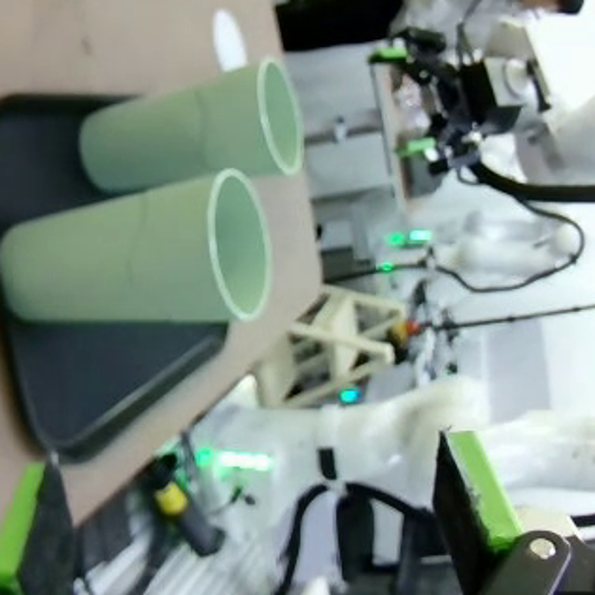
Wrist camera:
Prompt: how wide the cup at (176, 254) is?
Response: It's about 7.2 cm across.

